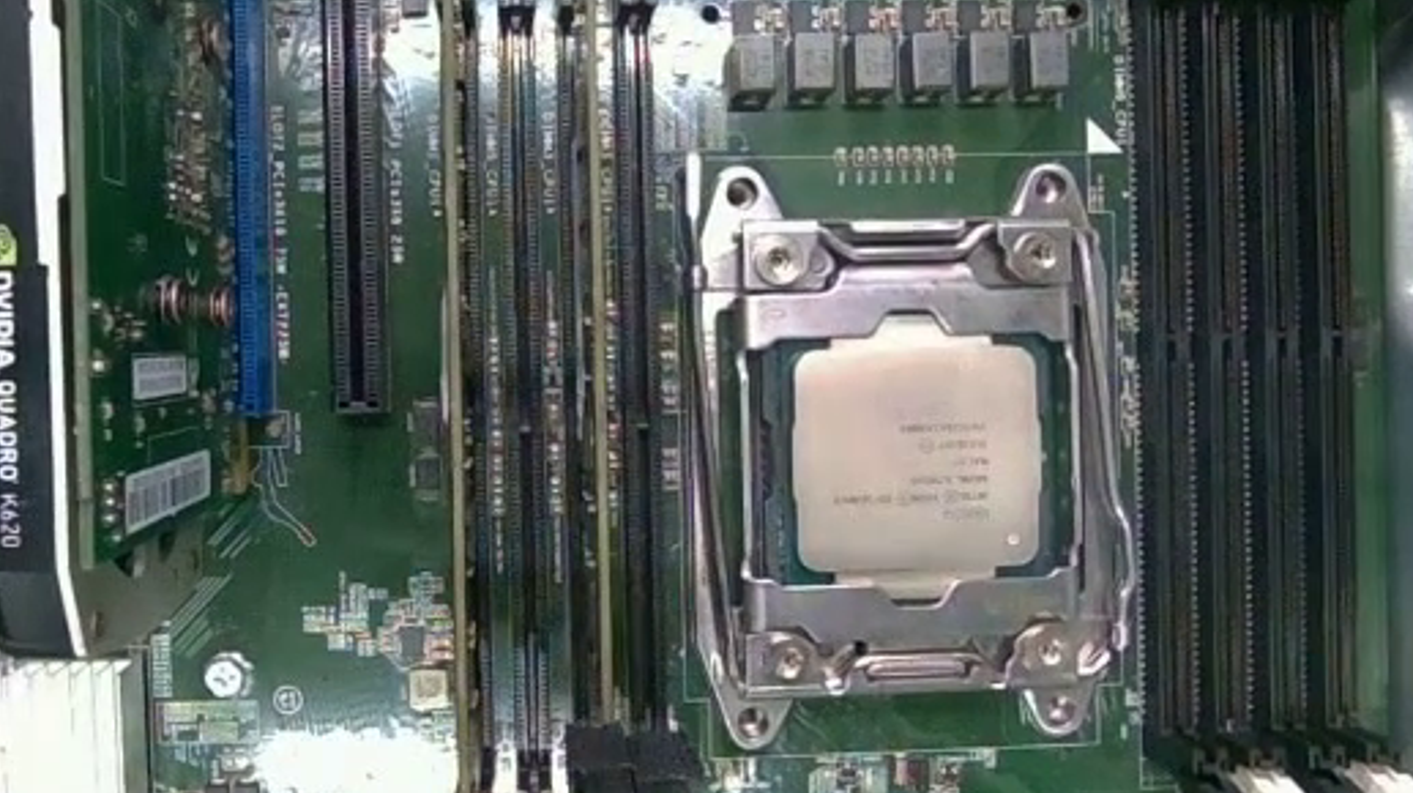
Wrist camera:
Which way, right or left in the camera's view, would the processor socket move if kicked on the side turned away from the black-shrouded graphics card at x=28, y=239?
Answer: left
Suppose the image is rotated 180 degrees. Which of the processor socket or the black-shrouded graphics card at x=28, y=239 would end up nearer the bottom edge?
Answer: the black-shrouded graphics card
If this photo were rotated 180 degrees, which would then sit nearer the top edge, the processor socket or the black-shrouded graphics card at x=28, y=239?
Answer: the processor socket
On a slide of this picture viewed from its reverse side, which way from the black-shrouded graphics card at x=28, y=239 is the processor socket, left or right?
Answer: left
